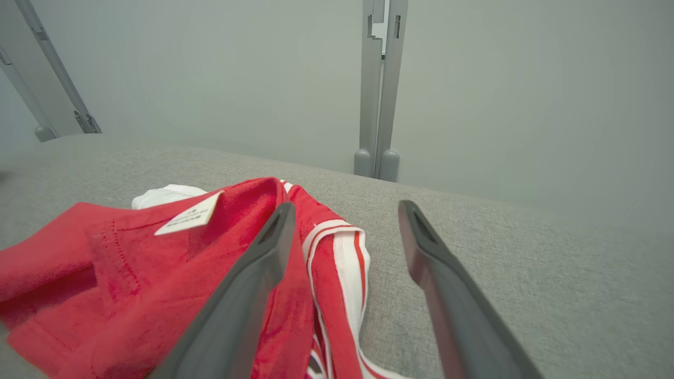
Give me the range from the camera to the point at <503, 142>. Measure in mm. 499 millimeters
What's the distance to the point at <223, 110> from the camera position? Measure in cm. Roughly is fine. 67 centimeters
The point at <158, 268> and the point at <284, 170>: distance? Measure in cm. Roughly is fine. 19 centimeters
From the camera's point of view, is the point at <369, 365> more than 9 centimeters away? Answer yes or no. yes
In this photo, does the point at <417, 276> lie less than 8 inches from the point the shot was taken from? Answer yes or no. yes
